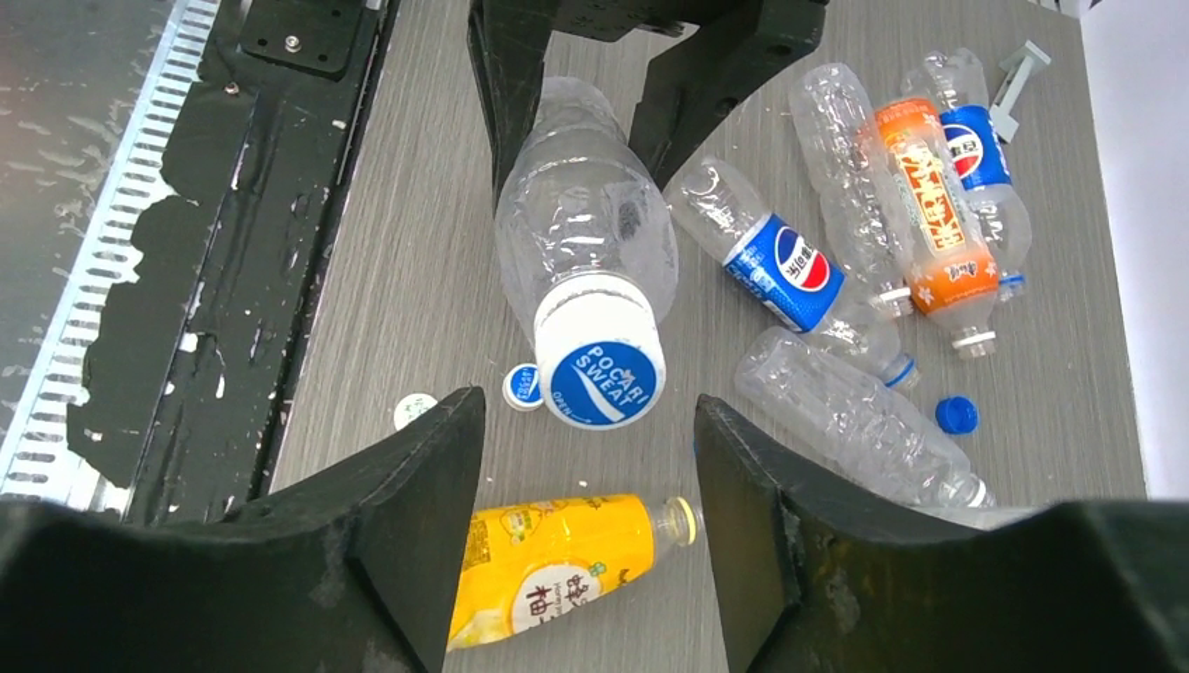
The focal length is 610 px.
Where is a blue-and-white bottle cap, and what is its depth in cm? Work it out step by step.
Position in the image: (522, 382)
Endpoints: (522, 363), (522, 410)
Apparent span = 410 − 363 = 47 px
Real span ≈ 3.0 cm
Depth = focal length × real span ÷ apparent span = 610 × 3.0 ÷ 47 = 38.9 cm
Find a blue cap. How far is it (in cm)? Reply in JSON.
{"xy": [955, 407], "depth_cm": 49.5}
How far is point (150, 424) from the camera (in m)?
0.348
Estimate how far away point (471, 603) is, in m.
0.322
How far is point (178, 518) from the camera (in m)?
0.343
